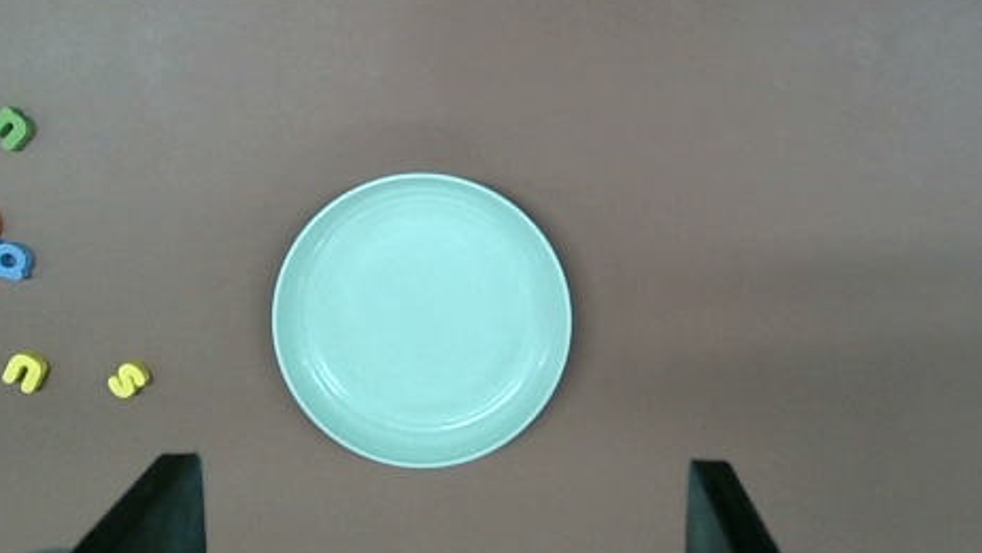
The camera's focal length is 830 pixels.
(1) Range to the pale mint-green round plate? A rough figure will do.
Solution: 566 millimeters
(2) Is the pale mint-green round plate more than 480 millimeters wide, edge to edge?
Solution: No
